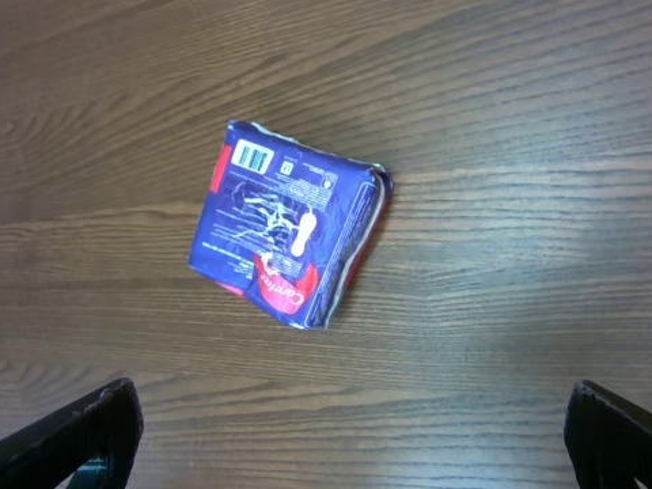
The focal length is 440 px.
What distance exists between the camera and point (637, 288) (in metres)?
0.267

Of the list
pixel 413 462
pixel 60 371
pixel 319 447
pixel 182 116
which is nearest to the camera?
pixel 413 462

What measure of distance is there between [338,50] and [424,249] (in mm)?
179

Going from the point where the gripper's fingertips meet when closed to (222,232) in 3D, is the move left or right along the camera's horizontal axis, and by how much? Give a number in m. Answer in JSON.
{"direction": "left", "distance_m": 0.083}

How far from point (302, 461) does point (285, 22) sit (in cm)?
37.5

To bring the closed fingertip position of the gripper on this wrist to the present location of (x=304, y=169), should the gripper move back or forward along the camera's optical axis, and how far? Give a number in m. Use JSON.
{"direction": "forward", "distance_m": 0.217}

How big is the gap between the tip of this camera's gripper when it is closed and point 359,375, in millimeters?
261

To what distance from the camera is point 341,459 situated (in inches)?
13.78

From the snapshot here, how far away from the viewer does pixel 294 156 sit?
31.7 cm

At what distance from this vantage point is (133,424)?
0.097 m

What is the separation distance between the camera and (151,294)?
442 mm

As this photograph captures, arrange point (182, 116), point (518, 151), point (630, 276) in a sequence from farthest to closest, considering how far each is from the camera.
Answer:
point (182, 116), point (518, 151), point (630, 276)

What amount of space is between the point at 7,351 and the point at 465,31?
23.40 inches

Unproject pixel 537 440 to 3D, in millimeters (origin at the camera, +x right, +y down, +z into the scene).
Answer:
(143, 133, 289)

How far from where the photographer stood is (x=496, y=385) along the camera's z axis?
0.302 m

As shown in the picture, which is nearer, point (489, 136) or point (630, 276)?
point (630, 276)

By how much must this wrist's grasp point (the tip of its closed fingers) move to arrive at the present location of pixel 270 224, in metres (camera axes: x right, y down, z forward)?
(-0.044, -0.049, 0.225)

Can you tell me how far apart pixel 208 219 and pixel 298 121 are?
11.3 cm

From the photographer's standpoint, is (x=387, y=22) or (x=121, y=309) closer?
(x=387, y=22)

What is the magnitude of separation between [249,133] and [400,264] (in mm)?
151

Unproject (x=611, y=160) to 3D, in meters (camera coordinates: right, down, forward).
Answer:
(0.187, -0.055, 0.276)

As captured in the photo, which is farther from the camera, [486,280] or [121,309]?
[121,309]

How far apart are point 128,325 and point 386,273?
0.277 m

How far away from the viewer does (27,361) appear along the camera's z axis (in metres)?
0.519

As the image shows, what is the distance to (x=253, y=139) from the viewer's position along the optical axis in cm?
33.2

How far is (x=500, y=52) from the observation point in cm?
30.8

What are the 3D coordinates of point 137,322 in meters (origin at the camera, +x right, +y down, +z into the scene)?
(-0.186, 0.078, 0.448)
